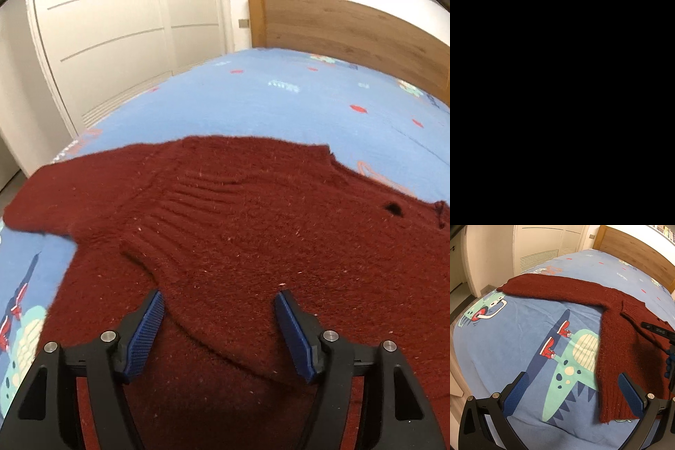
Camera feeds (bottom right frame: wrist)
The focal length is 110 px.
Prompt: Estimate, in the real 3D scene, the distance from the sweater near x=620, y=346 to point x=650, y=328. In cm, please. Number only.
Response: 9.4

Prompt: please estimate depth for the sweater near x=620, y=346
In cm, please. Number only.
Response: 23.4

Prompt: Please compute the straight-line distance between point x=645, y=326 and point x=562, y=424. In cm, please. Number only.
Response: 30.2

